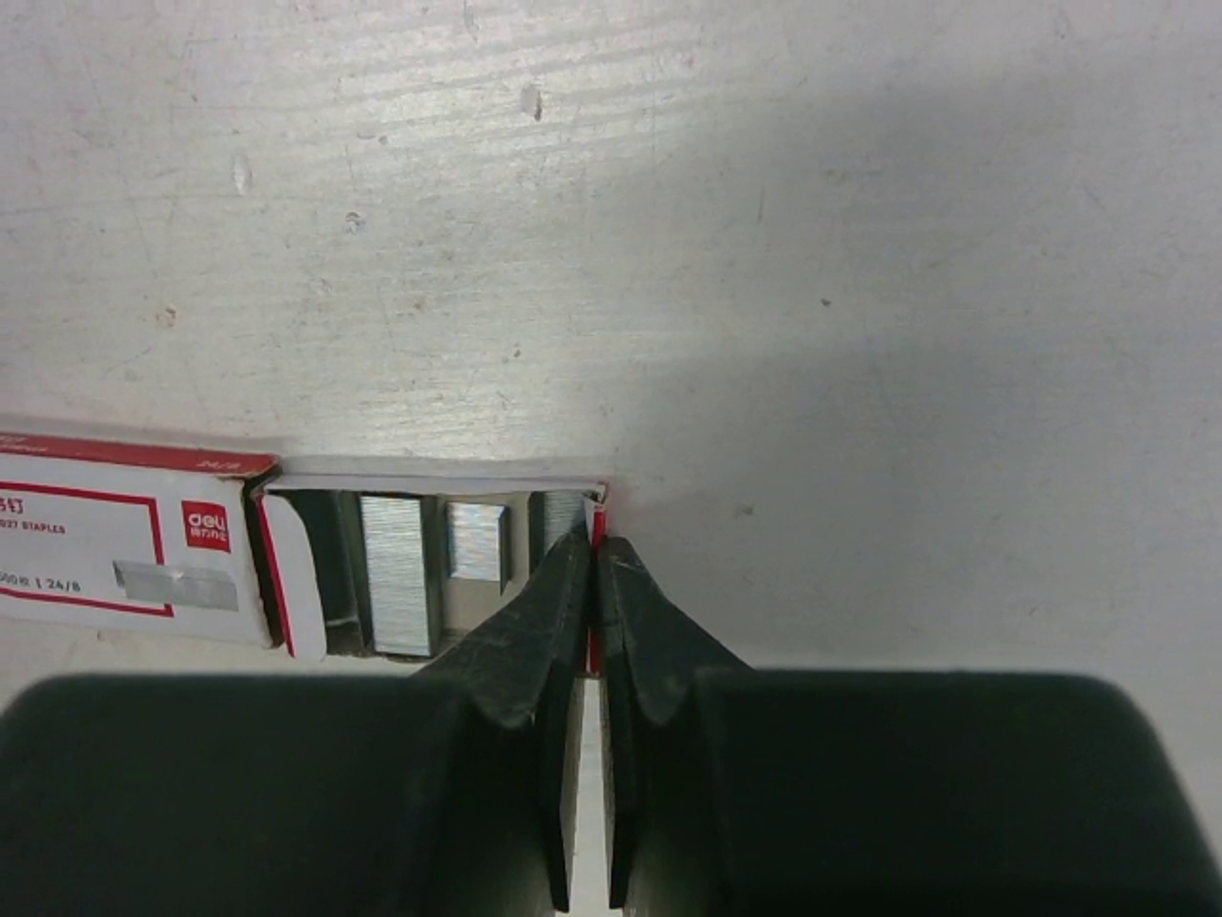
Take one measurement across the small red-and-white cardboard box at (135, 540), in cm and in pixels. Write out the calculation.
Physical size: about 3.9 cm
Opposite edges: (128, 630), (144, 445)
Size in pixels = sqrt((144 - 128)^2 + (630 - 445)^2) = 186 px
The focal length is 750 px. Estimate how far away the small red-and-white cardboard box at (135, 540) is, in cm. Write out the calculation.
Distance = focal length * physical size / size in pixels = 750 * 3.9 / 186 = 15.7 cm
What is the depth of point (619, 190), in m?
0.125
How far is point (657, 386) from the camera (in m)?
0.136
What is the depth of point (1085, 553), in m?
0.139
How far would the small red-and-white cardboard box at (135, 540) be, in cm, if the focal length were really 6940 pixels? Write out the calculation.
Distance = focal length * physical size / size in pixels = 6940 * 3.9 / 186 = 145.5 cm
